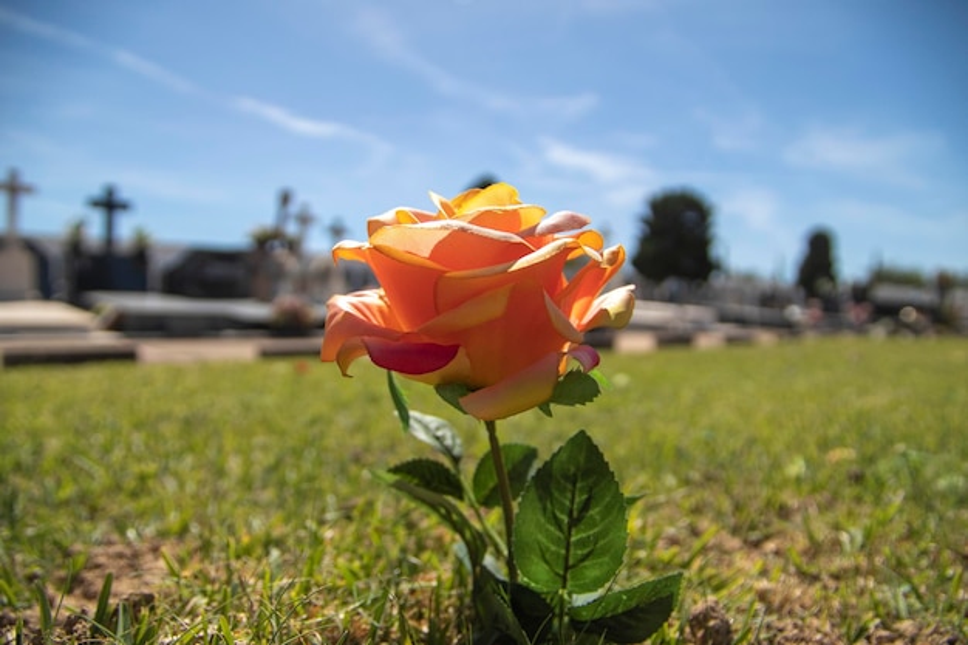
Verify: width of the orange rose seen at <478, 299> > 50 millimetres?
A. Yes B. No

A

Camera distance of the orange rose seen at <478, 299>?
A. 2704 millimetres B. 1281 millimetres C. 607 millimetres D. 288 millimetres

D

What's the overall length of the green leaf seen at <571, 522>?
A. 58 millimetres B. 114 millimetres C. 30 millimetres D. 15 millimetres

A

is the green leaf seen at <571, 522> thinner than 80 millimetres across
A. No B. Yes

B

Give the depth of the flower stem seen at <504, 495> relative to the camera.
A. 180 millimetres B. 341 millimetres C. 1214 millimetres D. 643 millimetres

B

